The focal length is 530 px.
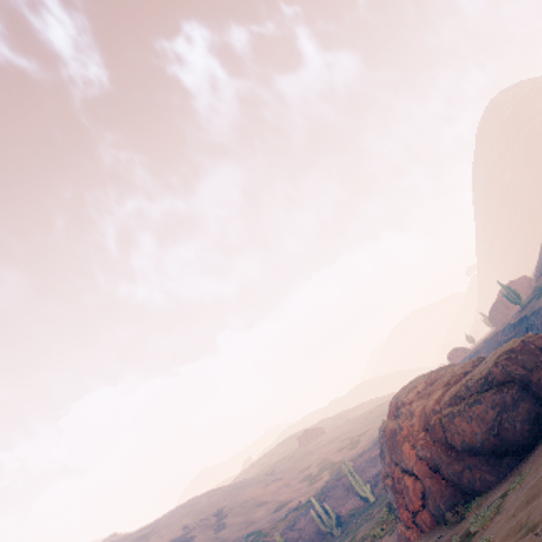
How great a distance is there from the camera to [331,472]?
72.4 metres

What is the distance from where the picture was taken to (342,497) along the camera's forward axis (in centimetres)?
6223

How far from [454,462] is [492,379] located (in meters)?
3.56

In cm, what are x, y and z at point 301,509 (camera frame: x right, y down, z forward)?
(418, 2588, 6316)

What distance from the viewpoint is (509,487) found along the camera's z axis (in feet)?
56.1

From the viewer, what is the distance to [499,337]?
5957 centimetres

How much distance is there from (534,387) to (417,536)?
8.39 m

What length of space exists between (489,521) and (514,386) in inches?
201

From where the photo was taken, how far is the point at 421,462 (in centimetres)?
2237

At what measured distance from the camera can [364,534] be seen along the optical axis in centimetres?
3777

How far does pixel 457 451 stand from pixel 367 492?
124 ft

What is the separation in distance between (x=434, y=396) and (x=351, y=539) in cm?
2376

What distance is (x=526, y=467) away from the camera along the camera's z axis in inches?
702

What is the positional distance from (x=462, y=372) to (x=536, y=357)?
3.97 metres

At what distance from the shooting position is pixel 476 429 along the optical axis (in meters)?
20.0

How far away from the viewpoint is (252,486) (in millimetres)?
83354

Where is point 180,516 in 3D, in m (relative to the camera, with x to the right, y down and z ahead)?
(-11.06, 33.11, 82.30)

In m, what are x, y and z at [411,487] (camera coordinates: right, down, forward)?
(6.00, 8.81, 22.56)
